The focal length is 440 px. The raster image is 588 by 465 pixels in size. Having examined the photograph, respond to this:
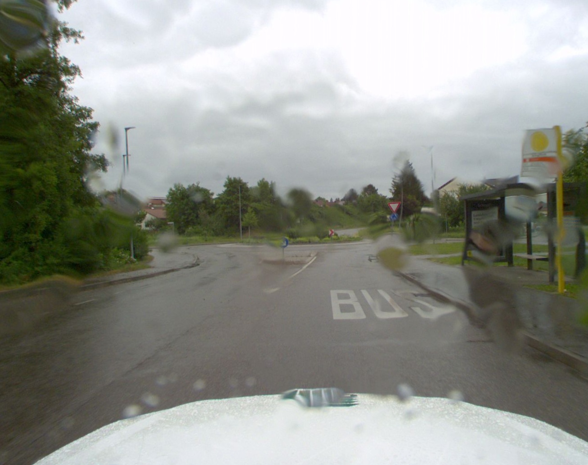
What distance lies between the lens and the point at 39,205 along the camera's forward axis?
16.4 meters

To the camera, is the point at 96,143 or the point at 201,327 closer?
the point at 201,327

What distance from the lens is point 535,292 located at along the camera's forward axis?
29.4ft

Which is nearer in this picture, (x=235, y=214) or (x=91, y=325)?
(x=91, y=325)

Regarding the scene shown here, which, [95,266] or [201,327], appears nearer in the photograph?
[201,327]

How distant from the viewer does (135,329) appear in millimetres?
7570

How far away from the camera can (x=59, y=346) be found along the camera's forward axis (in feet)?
21.3

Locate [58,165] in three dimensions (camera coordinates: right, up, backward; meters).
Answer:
(-8.46, 2.38, -16.19)

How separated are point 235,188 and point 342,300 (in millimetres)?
70844

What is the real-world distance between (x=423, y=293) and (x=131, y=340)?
707cm

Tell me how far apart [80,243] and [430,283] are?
13.7 meters

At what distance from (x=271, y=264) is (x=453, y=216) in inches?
1977

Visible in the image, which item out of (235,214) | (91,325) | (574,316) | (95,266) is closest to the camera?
(574,316)

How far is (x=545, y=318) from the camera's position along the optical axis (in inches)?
260

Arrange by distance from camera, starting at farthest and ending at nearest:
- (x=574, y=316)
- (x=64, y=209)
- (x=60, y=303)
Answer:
(x=64, y=209) > (x=60, y=303) > (x=574, y=316)

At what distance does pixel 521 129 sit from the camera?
8.86 m

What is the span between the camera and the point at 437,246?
109 ft

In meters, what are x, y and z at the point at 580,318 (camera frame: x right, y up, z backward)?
(4.37, -1.29, -6.44)

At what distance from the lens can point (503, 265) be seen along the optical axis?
597 inches

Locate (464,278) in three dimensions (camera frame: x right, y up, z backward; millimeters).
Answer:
(4839, -1286, -12144)

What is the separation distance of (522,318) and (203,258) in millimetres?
26844

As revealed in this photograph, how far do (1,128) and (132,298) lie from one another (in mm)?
10300

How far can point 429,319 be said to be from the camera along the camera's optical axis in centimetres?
755
